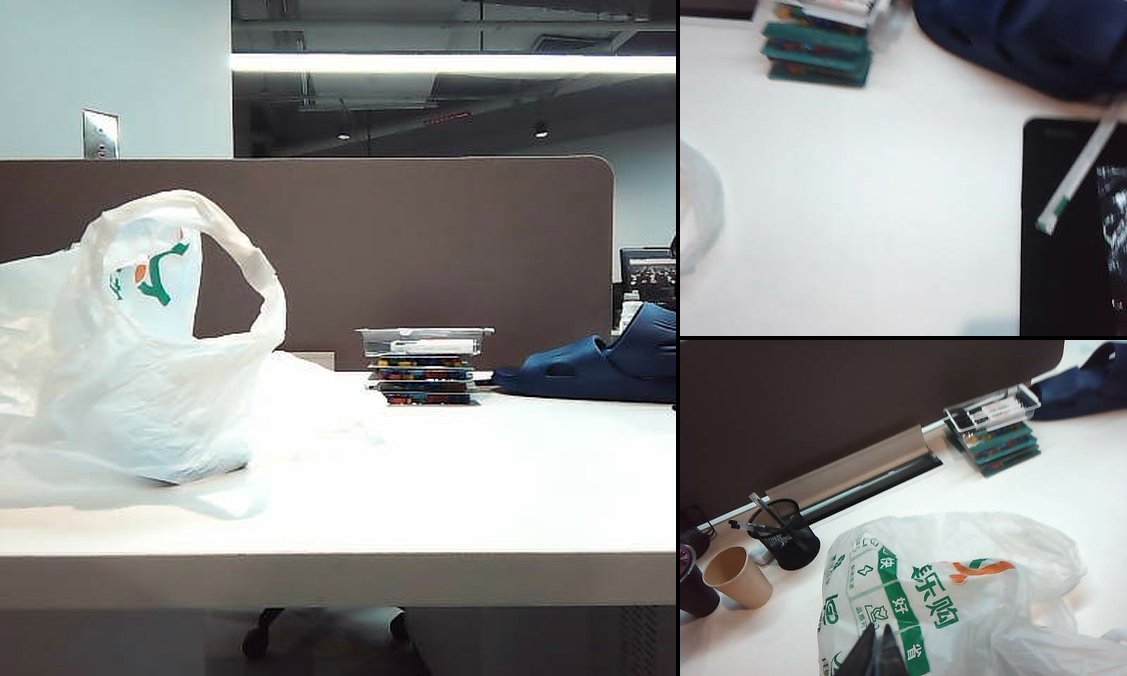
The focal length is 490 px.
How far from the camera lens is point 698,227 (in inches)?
20.49

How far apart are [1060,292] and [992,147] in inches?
7.09

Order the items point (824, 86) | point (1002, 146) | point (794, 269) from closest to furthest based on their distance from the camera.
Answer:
point (794, 269)
point (1002, 146)
point (824, 86)

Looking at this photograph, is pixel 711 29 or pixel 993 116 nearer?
pixel 993 116

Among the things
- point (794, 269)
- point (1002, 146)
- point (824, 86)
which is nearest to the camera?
point (794, 269)

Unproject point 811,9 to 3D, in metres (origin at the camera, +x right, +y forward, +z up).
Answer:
(-0.113, 0.608, 0.194)

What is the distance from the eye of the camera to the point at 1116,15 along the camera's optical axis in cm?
52.4

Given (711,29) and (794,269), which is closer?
(794,269)

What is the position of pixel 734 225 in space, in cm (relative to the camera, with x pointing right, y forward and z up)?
(-18.8, 54.7, -6.5)

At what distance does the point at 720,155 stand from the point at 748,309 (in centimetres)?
19.3

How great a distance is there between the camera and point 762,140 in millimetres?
597

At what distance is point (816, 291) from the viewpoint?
0.506 metres

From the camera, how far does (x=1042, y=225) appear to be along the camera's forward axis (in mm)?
516

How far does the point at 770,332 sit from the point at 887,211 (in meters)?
0.172

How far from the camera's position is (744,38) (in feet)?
2.211

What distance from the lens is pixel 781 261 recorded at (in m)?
0.524

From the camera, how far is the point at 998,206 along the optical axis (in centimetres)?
53.6

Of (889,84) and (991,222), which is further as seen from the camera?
(889,84)

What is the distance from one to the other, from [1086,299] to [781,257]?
0.319 m

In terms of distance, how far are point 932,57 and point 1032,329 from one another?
0.356 metres

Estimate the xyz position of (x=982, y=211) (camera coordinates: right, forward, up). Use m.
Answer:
(0.088, 0.535, -0.049)

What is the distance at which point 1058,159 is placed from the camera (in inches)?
21.84

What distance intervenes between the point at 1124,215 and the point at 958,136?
0.202m
